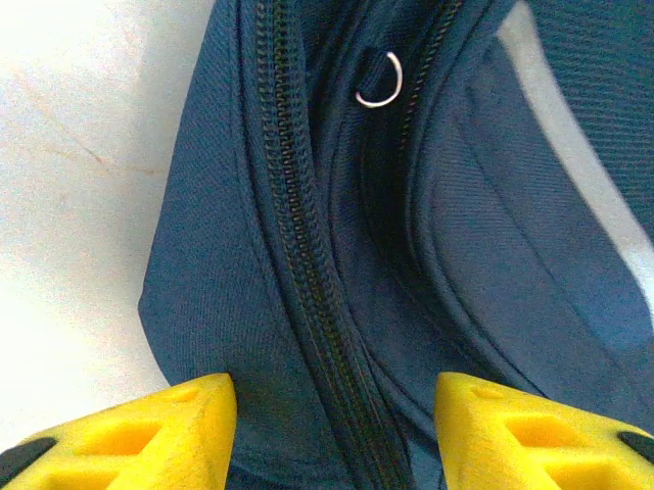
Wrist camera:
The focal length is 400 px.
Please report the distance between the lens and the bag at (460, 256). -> 14.6 cm.
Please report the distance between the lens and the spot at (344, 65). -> 10.9 cm.
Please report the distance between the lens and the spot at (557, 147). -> 15.3 cm.
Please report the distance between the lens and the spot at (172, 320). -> 10.3 cm.
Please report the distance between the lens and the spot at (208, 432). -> 7.6 cm.
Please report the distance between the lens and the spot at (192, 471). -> 6.8 cm.
